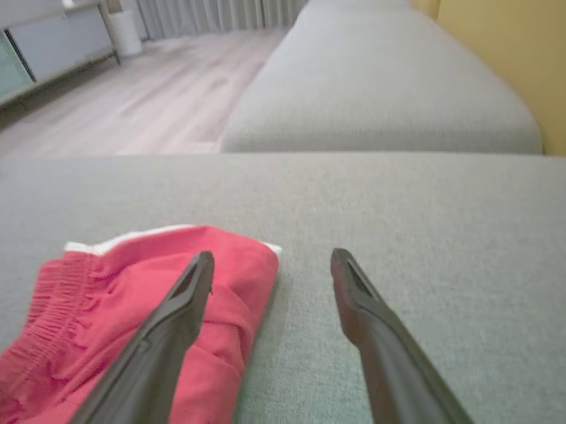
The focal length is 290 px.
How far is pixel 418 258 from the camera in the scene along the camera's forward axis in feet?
0.712

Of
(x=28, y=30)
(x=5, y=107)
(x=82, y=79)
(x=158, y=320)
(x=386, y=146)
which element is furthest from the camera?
(x=82, y=79)

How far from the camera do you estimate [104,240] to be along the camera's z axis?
0.259 m

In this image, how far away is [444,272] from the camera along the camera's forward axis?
20.6 cm

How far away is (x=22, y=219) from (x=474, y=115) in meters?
0.642

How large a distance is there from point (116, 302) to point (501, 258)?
260 mm

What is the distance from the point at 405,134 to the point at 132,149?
3.956 feet

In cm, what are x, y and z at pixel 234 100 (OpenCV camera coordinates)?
(-26.6, -61.2, 163.4)

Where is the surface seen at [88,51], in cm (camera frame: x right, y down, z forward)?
(-154.9, -128.1, 228.4)

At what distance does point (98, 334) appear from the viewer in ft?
0.462

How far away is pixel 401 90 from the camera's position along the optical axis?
53.8 cm

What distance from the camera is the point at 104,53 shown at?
2.457 metres

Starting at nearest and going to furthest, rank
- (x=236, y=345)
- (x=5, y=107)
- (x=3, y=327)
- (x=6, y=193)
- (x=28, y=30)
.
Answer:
(x=236, y=345) < (x=3, y=327) < (x=6, y=193) < (x=28, y=30) < (x=5, y=107)

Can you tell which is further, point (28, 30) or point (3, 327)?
point (28, 30)

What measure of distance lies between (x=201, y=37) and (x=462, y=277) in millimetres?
3754

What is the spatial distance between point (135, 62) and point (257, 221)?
309.9 cm

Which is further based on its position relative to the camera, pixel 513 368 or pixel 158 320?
pixel 513 368

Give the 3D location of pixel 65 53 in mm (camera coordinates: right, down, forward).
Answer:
(-1584, -1164, 2075)

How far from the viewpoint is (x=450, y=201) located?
0.269 meters

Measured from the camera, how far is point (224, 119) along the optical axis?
1.446 meters

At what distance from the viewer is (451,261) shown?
8.42 inches

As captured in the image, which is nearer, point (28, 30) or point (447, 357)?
point (447, 357)

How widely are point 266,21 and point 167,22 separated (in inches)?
45.63
